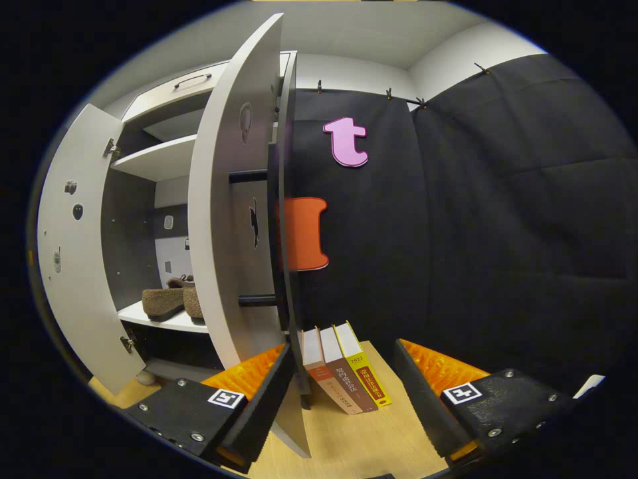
What's the depth to the point at (167, 212), in metres? Roughly is fine. Digits only. 0.63
Where along the depth axis is the point at (181, 173), counting from the camera, in metres? Roughly is fine. Digits only. 0.58
the depth at the point at (434, 324), in metres? Roughly is fine. Digits only. 0.74
